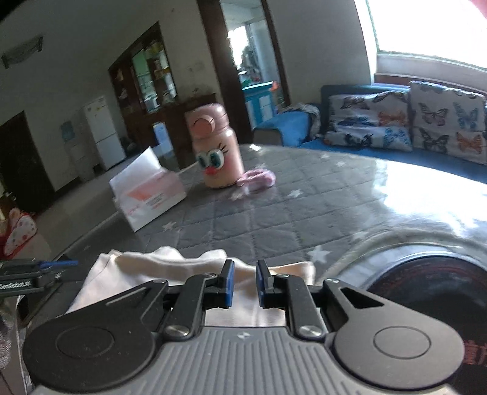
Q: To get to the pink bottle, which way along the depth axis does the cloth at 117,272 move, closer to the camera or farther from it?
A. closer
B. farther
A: B. farther
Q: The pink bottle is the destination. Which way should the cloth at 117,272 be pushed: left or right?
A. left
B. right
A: B. right
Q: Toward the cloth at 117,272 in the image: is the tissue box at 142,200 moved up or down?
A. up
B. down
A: B. down
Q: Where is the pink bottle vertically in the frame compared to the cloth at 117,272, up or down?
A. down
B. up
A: B. up
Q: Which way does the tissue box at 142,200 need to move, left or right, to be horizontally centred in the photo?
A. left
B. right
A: B. right
